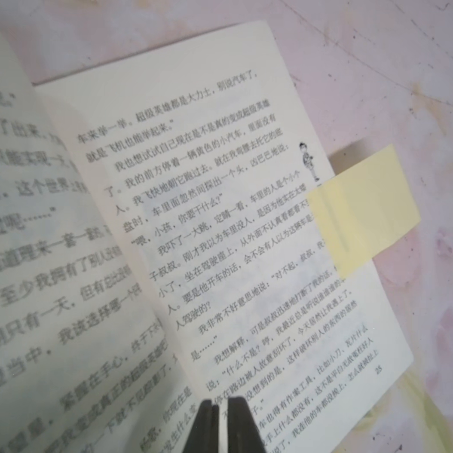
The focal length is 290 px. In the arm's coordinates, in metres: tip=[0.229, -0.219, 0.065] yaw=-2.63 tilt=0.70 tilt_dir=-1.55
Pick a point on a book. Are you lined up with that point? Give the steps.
Book: at (218, 250)
Where the gripper would land if it went straight down: (194, 385)
Error right in the image ≈ 0.010 m
Error up in the image ≈ 0.057 m
Image right, in the arm's axes = (cos(yaw), sin(yaw)) = (cos(-2.63), sin(-2.63)) = (-0.872, -0.490)
Image up, in the arm's axes = (-sin(yaw), cos(yaw)) = (0.490, -0.872)
Move = error right × image right + error up × image up = 0.010 × (-0.872, -0.490) + 0.057 × (0.490, -0.872) = (0.019, -0.055) m
Goal = tip + move = (0.229, -0.219) + (0.019, -0.055) = (0.248, -0.274) m
Length of the move = √(0.019² + (-0.055)²) = 0.058 m
Lined up (within 0.02 m)? 0.058 ≥ 0.02, so no
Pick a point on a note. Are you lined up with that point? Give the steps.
Note: at (365, 210)
Where the gripper would land if it went straight down: (194, 385)
Error right in the image ≈ 0.101 m
Error up in the image ≈ 0.083 m
Image right, in the arm's axes = (cos(yaw), sin(yaw)) = (cos(-2.63), sin(-2.63)) = (-0.872, -0.490)
Image up, in the arm's axes = (-sin(yaw), cos(yaw)) = (0.490, -0.872)
Move = error right × image right + error up × image up = 0.101 × (-0.872, -0.490) + 0.083 × (0.490, -0.872) = (-0.047, -0.122) m
Goal = tip + move = (0.229, -0.219) + (-0.047, -0.122) = (0.182, -0.341) m
Length of the move = √((-0.047)² + (-0.122)²) = 0.131 m
Lined up (within 0.02 m)? 0.131 ≥ 0.02, so no
